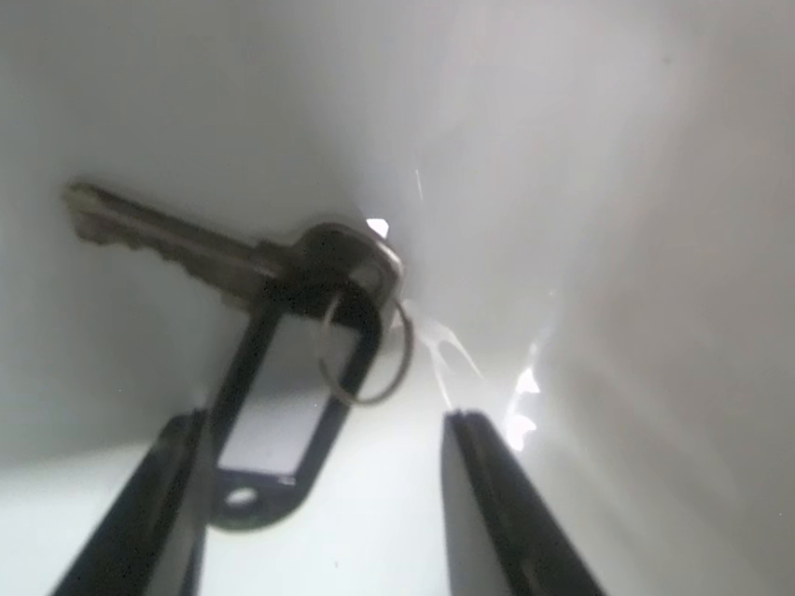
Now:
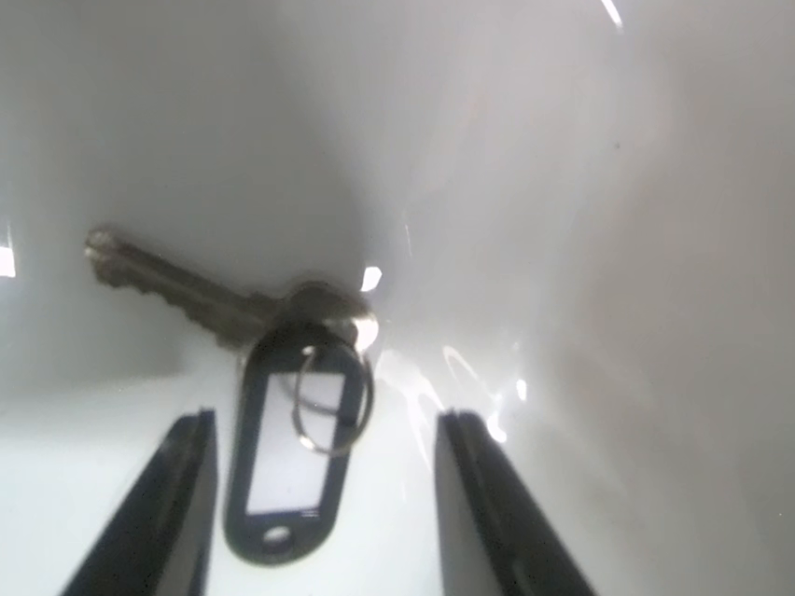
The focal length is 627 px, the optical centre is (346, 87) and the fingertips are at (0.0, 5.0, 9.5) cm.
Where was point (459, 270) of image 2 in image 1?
[477, 228]
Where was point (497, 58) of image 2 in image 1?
out of view
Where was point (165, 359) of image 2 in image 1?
[158, 330]
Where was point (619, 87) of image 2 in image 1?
out of view
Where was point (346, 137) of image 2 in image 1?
[349, 68]
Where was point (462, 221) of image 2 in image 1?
[481, 162]
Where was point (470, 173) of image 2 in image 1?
[490, 107]
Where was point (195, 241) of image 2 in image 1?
[187, 191]
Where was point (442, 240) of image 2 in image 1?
[457, 191]
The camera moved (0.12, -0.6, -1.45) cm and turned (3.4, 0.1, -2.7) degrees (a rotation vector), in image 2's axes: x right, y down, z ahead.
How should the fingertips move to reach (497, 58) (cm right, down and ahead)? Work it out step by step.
Same point in image 1: out of view, so can't triangulate
Depth ≈ 11.0 cm
Right of the camera = (x - centre x) × depth / focal length = (497 - 346) × 11.0 / 627 = 2.6 cm
Down from the camera = (y - centre y) × depth / focal length = (58 - 87) × 11.0 / 627 = -0.5 cm
From the fingertips = (right, down, depth) - fingertips = (2.6, -0.5, 11.0) - (0.0, 5.0, 9.5) = (2.6, -5.5, 1.5) cm
Is that point where the fingertips would close? no
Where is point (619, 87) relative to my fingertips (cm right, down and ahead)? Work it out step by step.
Same point in image 1: out of view, so can't triangulate
Depth ≈ 11.7 cm
Right of the camera = (x - centre x) × depth / focal length = (619 - 346) × 11.7 / 627 = 5.1 cm
Down from the camera = (y - centre y) × depth / focal length = (87 - 87) × 11.7 / 627 = 0.0 cm
From the fingertips = (right, down, depth) - fingertips = (5.1, 0.0, 11.7) - (0.0, 5.0, 9.5) = (5.1, -5.0, 2.2) cm
Is that point where the fingertips would close? no
